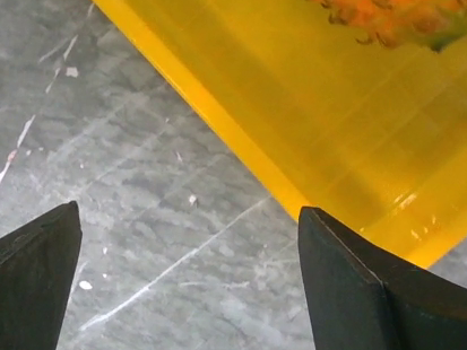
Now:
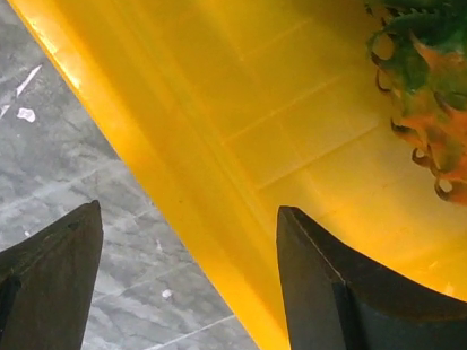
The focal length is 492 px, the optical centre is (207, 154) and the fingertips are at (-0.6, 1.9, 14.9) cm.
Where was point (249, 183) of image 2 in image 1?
[234, 91]
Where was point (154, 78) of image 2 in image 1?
[151, 22]
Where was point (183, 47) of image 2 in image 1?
[168, 2]
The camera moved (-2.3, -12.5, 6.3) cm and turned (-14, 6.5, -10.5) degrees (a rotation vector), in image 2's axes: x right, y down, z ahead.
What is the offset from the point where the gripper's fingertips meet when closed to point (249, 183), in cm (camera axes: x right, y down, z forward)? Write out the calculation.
Same point in image 1: (234, 91)
Lens distortion: small
Corrected for the turn = (234, 91) rotated by (14, -6.5, 10.5) degrees = (201, -36)
Disparity in y = -36 - 183 = -219 px
Pixels from centre = -36 - 154 = -190 px
Depth = (focal length · move down - pixels from centre · move ahead) / disparity = (492 · (-12.5) - (-190) · 6.3) / (-219) = (-6150 - (-1197)) / (-219) = -4953 / (-219) = 22.6 cm
Right of the camera = (x - centre x) · depth / focal length = (249 - 207) · 22.6 / 492 = 1.9 cm
Down from the camera = (y - centre y) · depth / focal length = (183 - 154) · 22.6 / 492 = 1.3 cm
From the fingertips = (right, down, depth) - fingertips = (1.9, 1.3, 22.6) - (-0.6, 1.9, 14.9) = (2.5, -0.6, 7.7) cm
Would the fingertips close on that exact spot? no
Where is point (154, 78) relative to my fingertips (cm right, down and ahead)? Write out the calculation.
Same point in image 1: (151, 22)
Lens distortion: small
Corrected for the turn = (151, 22) rotated by (14, -6.5, 10.5) degrees = (125, -137)
Disparity in y = -137 - 78 = -215 px
Pixels from centre = -137 - 154 = -291 px
Depth = (focal length · move down - pixels from centre · move ahead) / disparity = (492 · (-12.5) - (-291) · 6.3) / (-215) = (-6150 - (-1833.3)) / (-215) = -4316.7 / (-215) = 20.1 cm
Right of the camera = (x - centre x) · depth / focal length = (154 - 207) · 20.1 / 492 = -2.2 cm
Down from the camera = (y - centre y) · depth / focal length = (78 - 154) · 20.1 / 492 = -3.1 cm
From the fingertips = (right, down, depth) - fingertips = (-2.2, -3.1, 20.1) - (-0.6, 1.9, 14.9) = (-1.6, -5.0, 5.2) cm
Would the fingertips close on that exact spot? no
